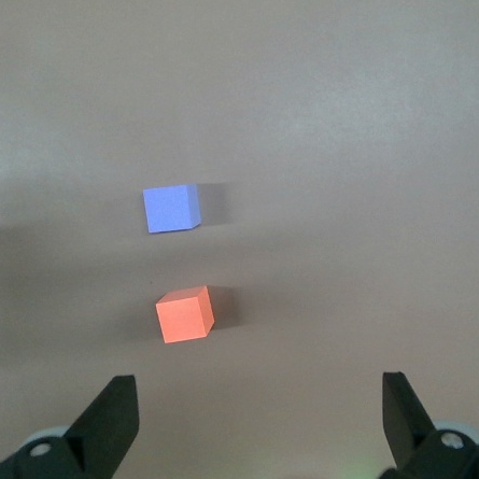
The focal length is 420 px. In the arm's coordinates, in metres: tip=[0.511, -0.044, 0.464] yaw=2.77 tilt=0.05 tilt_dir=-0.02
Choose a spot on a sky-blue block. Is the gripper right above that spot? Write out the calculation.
Sky-blue block: at (171, 206)
Going straight down, the gripper lands at: (292, 226)
Error right in the image ≈ -0.164 m
Error up in the image ≈ 0.037 m
Image right, in the arm's axes = (cos(yaw), sin(yaw)) = (cos(2.77), sin(2.77)) = (-0.932, 0.363)
Image up, in the arm's axes = (-sin(yaw), cos(yaw)) = (-0.363, -0.932)
Move = error right × image right + error up × image up = -0.164 × (-0.932, 0.363) + 0.037 × (-0.363, -0.932) = (0.139, -0.094) m
New position = tip + move = (0.511, -0.044) + (0.139, -0.094) = (0.650, -0.138) m
Length of the move = √(0.139² + (-0.094)²) = 0.168 m
Lined up (within 0.02 m)? 0.168 ≥ 0.02, so no
